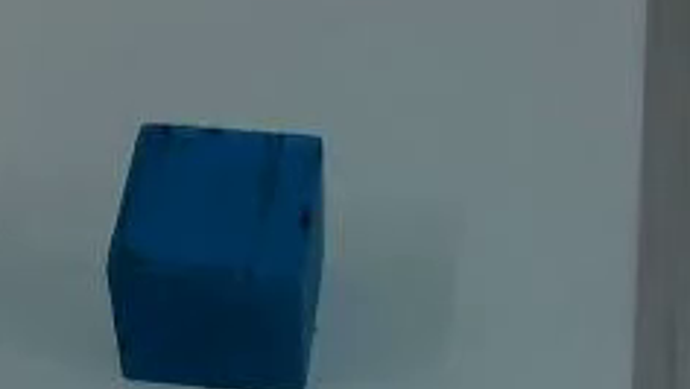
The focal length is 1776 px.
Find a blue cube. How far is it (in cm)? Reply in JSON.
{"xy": [217, 262], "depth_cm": 43.5}
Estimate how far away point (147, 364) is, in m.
0.468
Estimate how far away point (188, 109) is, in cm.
54.4
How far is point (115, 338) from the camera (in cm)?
46.2
